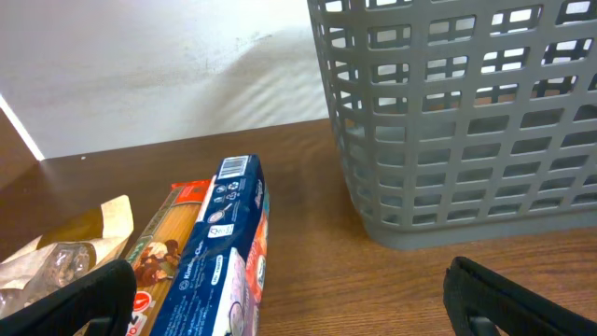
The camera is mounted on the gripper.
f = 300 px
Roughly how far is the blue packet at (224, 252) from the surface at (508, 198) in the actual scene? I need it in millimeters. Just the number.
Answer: 241
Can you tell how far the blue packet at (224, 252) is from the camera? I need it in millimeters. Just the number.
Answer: 235
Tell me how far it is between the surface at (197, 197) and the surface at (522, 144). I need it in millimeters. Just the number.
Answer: 331
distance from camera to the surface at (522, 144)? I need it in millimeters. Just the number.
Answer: 227
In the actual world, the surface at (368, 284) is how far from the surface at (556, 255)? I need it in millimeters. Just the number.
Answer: 172
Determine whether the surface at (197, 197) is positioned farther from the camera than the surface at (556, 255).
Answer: yes
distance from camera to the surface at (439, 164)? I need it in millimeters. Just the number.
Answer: 230
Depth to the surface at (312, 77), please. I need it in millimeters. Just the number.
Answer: 576
